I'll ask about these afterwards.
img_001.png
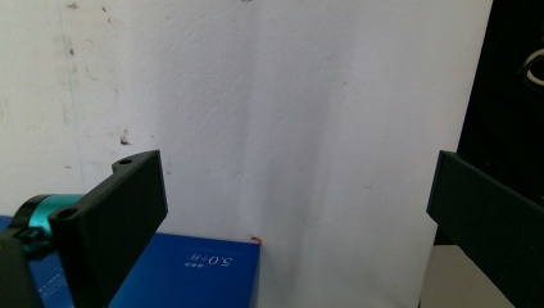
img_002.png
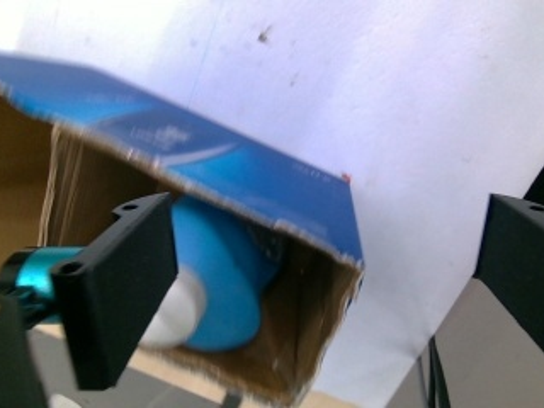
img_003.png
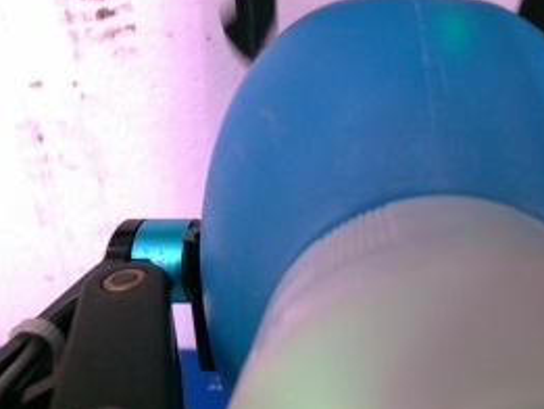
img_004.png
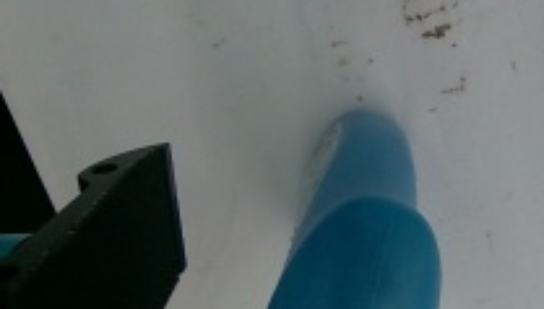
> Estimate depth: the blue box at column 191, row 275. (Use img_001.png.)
About 20 centimeters from the camera.
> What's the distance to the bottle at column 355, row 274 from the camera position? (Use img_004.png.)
I'd say 16 centimeters.
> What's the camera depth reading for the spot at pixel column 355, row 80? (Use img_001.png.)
I'd estimate 20 centimeters.
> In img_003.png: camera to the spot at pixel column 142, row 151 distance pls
Looks like 28 centimeters.
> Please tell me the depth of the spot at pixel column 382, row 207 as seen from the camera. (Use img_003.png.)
Estimated at 8 centimeters.
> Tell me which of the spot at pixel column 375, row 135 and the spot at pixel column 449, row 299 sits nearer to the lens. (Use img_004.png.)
The spot at pixel column 375, row 135 is nearer the lens.
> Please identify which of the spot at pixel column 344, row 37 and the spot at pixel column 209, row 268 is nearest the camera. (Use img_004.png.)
the spot at pixel column 344, row 37
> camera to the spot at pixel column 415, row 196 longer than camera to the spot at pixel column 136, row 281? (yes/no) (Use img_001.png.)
Yes
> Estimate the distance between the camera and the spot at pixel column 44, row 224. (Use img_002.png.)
Roughly 18 centimeters.
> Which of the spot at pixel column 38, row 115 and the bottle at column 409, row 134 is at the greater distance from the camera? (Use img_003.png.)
The spot at pixel column 38, row 115, by depth.
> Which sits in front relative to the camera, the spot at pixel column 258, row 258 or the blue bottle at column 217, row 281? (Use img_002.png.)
The blue bottle at column 217, row 281, by the look of it.
